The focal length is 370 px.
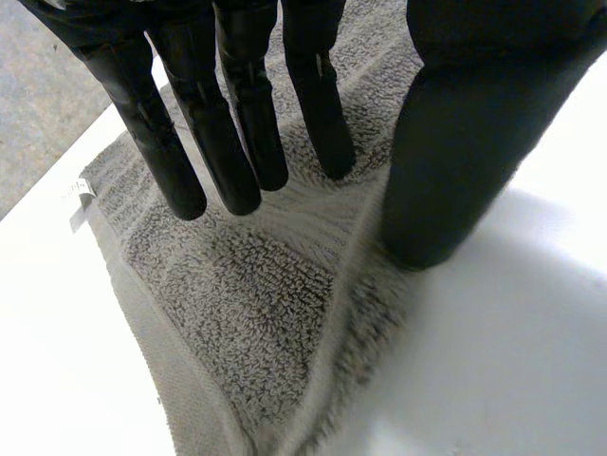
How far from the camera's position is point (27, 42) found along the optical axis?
1.696 feet

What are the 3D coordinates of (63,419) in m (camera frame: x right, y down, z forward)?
(-0.181, 0.141, 0.277)

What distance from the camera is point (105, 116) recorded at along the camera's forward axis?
0.577 meters

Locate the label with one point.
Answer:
[83, 188]

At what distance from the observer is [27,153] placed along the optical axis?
56.0 centimetres

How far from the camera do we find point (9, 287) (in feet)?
1.320

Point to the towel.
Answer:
(238,314)

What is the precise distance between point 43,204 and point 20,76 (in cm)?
19.1

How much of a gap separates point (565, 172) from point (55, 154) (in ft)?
2.159

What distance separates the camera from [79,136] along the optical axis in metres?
0.586

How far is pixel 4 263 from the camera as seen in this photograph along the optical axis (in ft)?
1.450

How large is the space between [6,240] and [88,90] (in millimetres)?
254

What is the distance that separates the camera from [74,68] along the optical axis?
1.825 feet

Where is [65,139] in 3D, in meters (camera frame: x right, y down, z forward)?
(-0.375, -0.144, 0.580)

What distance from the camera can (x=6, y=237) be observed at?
1.633 feet
